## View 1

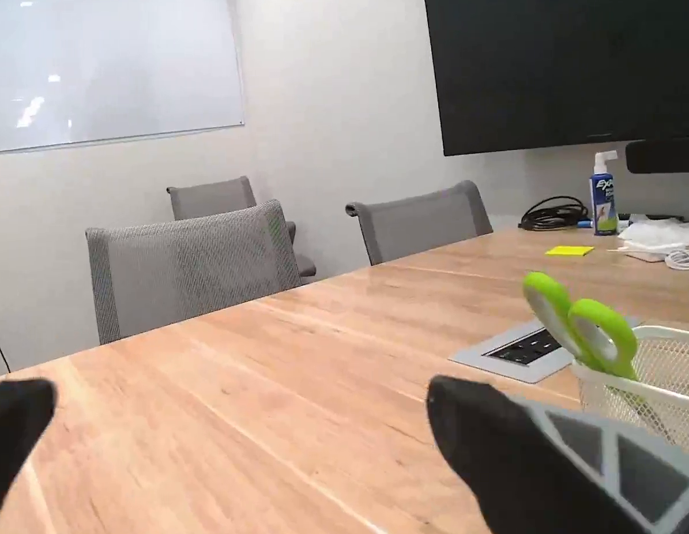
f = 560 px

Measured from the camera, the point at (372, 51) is 2.08m away.
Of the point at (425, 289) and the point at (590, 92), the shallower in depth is the point at (425, 289).
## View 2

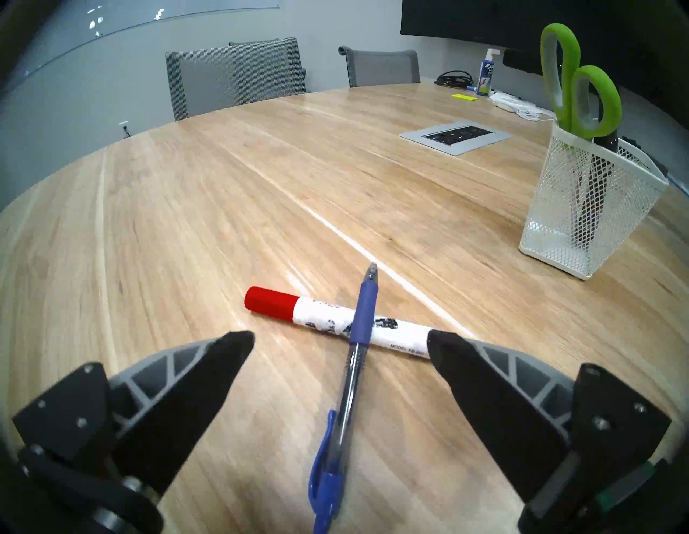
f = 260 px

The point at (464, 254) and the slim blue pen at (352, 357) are 0.15m apart.
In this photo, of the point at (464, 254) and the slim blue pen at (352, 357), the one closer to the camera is the slim blue pen at (352, 357).
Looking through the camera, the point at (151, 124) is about 1.77m away.
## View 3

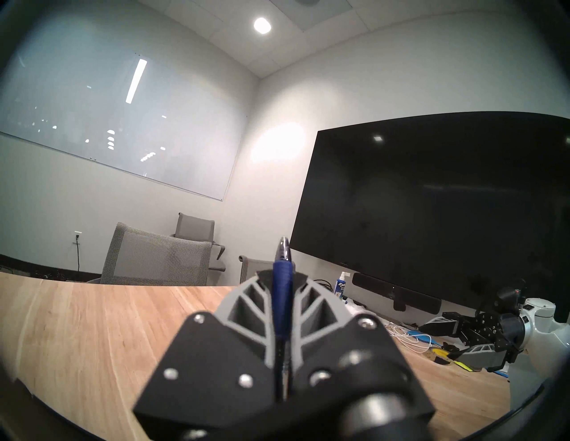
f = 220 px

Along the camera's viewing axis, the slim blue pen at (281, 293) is 0.10m out.
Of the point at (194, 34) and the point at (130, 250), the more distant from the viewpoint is the point at (194, 34).
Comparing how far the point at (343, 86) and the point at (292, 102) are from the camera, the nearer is the point at (343, 86).
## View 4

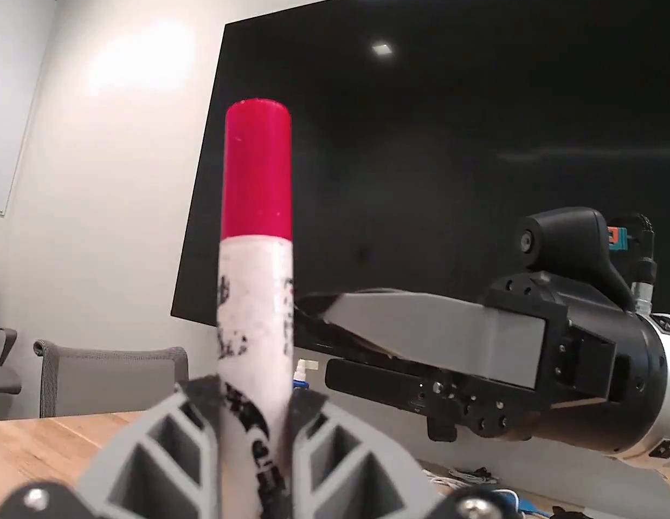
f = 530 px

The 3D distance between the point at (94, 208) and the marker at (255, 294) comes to 2.13m.
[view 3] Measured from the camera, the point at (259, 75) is 2.78m away.
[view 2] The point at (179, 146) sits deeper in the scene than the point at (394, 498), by 0.33m.
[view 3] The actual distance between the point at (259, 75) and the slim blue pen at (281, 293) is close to 3.35m.
